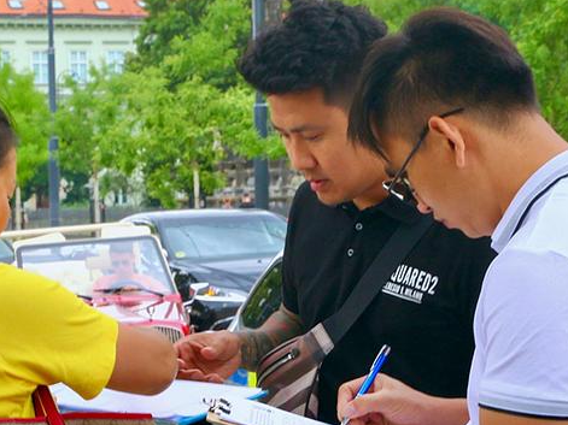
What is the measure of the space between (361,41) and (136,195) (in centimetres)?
6501

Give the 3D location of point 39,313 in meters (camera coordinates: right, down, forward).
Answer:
(-0.38, 0.16, 2.18)

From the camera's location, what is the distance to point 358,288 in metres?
2.72

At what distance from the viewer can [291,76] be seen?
287 cm

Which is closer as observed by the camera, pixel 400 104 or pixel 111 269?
pixel 400 104

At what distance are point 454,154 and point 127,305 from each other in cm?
960

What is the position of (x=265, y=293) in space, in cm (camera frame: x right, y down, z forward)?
(-9, 41, 712)

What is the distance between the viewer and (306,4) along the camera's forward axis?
2.97 m

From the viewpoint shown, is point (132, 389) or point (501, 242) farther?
point (132, 389)

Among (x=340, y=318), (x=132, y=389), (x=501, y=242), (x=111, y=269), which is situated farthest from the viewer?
(x=111, y=269)

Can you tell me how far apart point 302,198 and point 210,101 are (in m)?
34.5

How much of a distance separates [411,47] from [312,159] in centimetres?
82

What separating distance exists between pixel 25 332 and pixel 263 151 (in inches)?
1176

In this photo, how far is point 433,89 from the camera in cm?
203

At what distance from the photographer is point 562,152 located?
195cm

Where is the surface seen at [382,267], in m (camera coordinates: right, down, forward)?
(0.19, 0.11, 2.71)

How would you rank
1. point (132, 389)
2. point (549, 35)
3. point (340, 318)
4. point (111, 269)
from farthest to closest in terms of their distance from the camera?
1. point (549, 35)
2. point (111, 269)
3. point (340, 318)
4. point (132, 389)

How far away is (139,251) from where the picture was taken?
12.4 metres

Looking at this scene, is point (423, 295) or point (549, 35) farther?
point (549, 35)

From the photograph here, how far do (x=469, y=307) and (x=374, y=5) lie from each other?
3752cm

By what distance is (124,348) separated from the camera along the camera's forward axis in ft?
7.42

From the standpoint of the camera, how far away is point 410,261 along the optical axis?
2.68 meters

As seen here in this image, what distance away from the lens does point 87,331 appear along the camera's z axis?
222 cm
